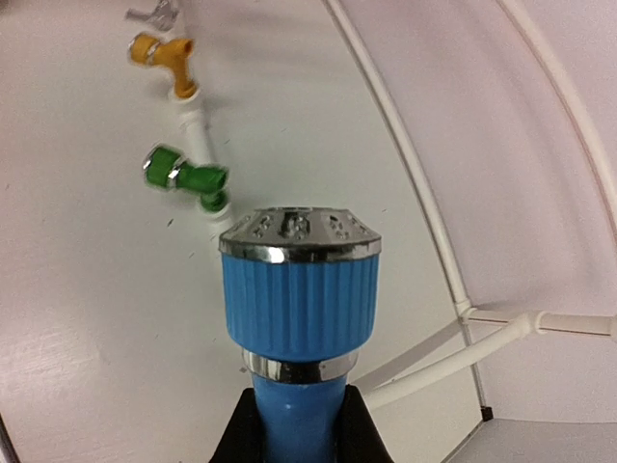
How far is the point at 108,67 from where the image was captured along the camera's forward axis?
382 millimetres

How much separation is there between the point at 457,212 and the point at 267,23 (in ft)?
1.682

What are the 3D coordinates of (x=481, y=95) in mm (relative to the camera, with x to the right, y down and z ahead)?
(308, -235, 478)

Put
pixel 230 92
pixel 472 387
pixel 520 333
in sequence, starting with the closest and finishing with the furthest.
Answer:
pixel 520 333, pixel 230 92, pixel 472 387

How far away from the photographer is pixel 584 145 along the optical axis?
0.767ft

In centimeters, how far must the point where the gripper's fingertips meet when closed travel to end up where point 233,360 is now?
29.8

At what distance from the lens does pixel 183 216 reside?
0.384m

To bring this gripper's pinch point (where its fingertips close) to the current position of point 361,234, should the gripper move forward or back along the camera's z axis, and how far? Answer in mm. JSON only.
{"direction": "back", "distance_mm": 25}

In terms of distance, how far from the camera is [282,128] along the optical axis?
1.615ft

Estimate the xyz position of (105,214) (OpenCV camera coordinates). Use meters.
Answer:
(-0.226, -0.020, 0.339)

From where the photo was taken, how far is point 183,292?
1.179ft

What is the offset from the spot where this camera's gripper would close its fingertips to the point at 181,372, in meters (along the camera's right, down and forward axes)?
(-0.135, 0.105, 0.238)

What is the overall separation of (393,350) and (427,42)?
0.555 meters

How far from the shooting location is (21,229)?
11.18 inches

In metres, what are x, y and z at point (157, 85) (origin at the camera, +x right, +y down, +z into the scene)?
(-0.205, -0.210, 0.413)

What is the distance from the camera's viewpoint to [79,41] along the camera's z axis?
0.367 metres

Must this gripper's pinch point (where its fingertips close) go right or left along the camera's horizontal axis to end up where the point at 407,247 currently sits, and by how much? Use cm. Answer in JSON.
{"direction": "right", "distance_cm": 17.8}

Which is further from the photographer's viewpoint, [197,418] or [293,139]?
[293,139]

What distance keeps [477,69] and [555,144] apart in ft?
0.607

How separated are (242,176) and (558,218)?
486mm

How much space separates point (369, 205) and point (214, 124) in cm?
27.2

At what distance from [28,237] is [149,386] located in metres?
0.216

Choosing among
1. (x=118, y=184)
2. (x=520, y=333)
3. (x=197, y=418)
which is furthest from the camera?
(x=520, y=333)

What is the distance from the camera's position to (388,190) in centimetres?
56.3

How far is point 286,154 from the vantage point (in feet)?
1.579

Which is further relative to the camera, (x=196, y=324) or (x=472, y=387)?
(x=472, y=387)

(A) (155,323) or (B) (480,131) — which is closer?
(A) (155,323)
